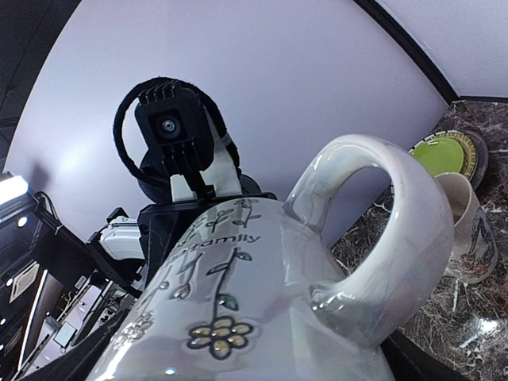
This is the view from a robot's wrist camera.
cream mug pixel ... (467, 230)
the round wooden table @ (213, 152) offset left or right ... Not in the image.
